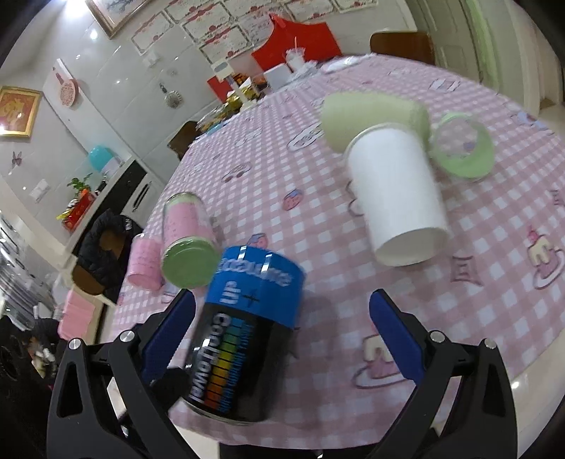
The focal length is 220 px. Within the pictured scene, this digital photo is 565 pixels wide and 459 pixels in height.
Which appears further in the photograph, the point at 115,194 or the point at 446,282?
the point at 115,194

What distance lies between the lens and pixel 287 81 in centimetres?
72.6

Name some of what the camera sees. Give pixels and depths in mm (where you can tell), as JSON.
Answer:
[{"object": "green-rimmed clear lid", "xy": [463, 148]}, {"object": "white paper cup", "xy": [399, 198], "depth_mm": 113}, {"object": "pale green cup", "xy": [367, 113], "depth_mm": 171}]

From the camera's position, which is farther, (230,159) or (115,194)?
(115,194)

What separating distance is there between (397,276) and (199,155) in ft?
2.022

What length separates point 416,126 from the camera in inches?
5.84

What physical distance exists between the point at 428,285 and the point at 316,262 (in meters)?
0.095

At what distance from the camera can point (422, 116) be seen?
14.8cm

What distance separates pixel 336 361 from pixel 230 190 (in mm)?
298

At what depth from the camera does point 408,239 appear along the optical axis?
10.9 centimetres

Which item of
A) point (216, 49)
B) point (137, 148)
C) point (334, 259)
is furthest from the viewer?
point (137, 148)

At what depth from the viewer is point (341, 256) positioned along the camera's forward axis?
0.175 metres

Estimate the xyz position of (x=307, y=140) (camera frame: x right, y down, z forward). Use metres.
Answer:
(0.042, -0.146, 0.330)

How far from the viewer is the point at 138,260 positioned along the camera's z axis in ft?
0.849

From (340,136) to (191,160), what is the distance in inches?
22.08

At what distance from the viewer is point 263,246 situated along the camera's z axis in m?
0.228

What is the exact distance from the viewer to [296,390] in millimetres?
123

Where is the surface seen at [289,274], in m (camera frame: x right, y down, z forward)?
(0.005, 0.028, 0.136)
